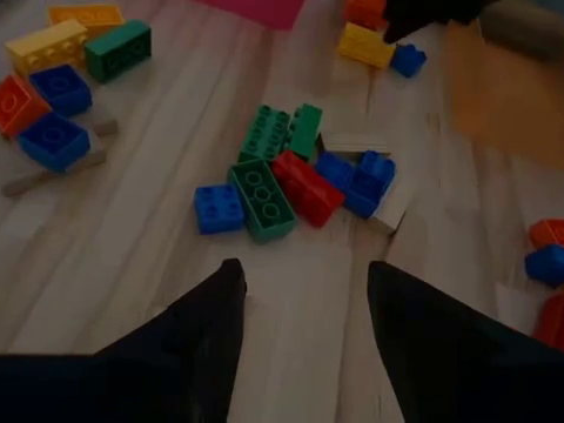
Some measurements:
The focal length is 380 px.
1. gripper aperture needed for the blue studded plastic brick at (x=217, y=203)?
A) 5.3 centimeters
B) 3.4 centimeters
B) 3.4 centimeters
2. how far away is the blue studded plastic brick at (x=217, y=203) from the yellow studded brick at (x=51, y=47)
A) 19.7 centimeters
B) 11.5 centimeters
A) 19.7 centimeters
